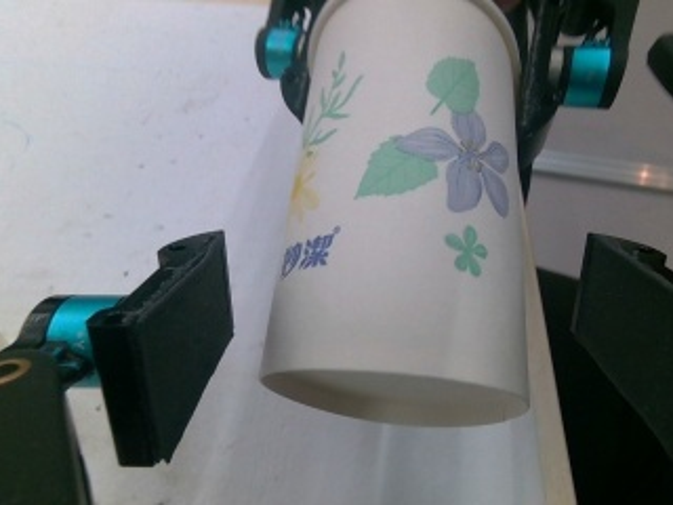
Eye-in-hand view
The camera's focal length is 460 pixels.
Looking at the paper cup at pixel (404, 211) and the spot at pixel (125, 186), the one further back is the spot at pixel (125, 186).
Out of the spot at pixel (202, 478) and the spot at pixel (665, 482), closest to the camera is the spot at pixel (202, 478).
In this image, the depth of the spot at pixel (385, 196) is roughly 7.8 centimeters.
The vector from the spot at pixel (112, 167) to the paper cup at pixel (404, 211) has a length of 26.3 centimeters.
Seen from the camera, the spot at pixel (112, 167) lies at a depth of 28.8 centimeters.
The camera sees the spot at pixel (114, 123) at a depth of 31.6 centimeters.
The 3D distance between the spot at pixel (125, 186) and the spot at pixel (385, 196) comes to 24.2 centimeters.
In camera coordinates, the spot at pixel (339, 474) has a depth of 17.6 centimeters.
